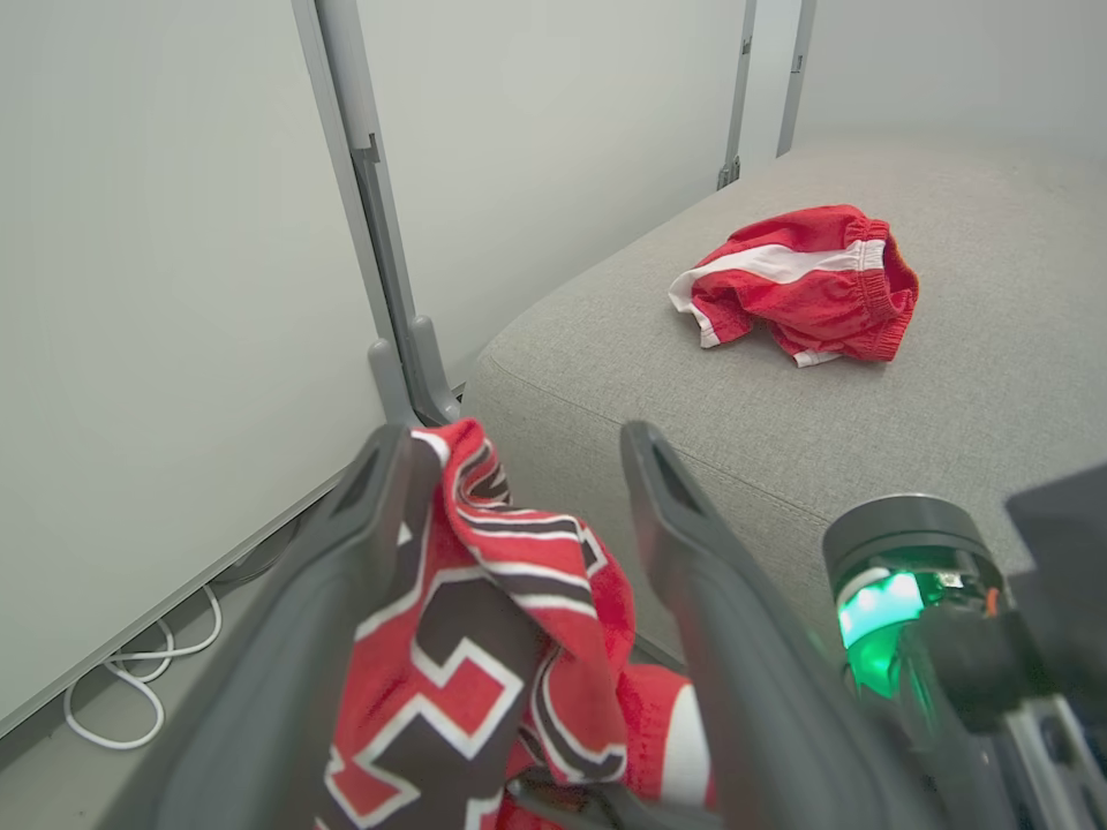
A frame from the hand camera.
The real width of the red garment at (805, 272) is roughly 126 millimetres.
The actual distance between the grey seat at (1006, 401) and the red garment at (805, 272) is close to 176 millimetres.
